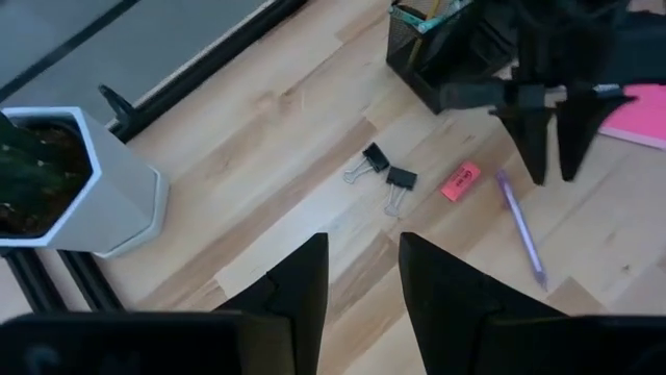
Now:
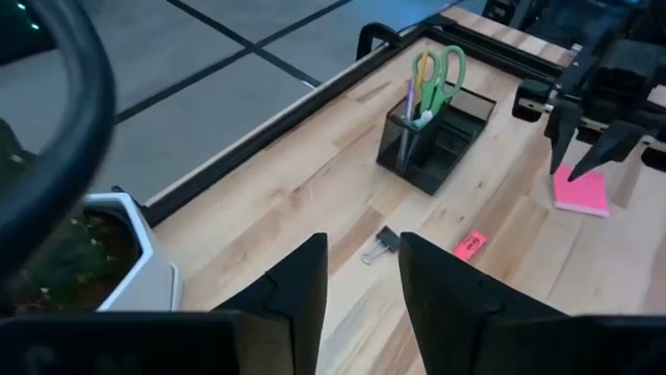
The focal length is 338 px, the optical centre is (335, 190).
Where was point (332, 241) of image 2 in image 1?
[316, 154]
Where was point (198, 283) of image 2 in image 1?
[183, 189]
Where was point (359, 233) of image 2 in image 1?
[346, 147]
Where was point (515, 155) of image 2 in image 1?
hidden
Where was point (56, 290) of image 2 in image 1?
[21, 203]
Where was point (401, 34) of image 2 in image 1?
out of view
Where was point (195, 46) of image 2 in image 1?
out of view
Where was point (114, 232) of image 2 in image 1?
[75, 147]
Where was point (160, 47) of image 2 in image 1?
out of view
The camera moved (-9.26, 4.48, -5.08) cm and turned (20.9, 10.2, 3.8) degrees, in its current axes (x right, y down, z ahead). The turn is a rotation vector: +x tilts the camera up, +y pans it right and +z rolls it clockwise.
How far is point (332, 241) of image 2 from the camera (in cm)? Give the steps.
In image 1: (316, 154)
Lens distortion: small
Corrected for the turn = (316, 154) rotated by (-20.9, -10.2, -3.8) degrees = (254, 284)
Shift in x = 254 − 332 = -78 px
Pixels from centre = 254 − 335 = -81 px
Depth = (focal length × move right − pixels from centre × move ahead) / shift = (338 × (-9.26) − (-81) × (-5.08)) / (-78) = (-3129.88 − 411.48) / (-78) = -3541.36 / (-78) = 45.4 cm
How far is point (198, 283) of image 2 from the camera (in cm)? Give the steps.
In image 1: (183, 189)
Lens distortion: small
Corrected for the turn = (183, 189) rotated by (-20.9, -10.2, -3.8) degrees = (91, 340)
Shift in x = 91 − 198 = -107 px
Pixels from centre = 91 − 335 = -244 px
Depth = (focal length × move right − pixels from centre × move ahead) / shift = (338 × (-9.26) − (-244) × (-5.08)) / (-107) = (-3129.88 − 1239.52) / (-107) = -4369.4 / (-107) = 40.8 cm
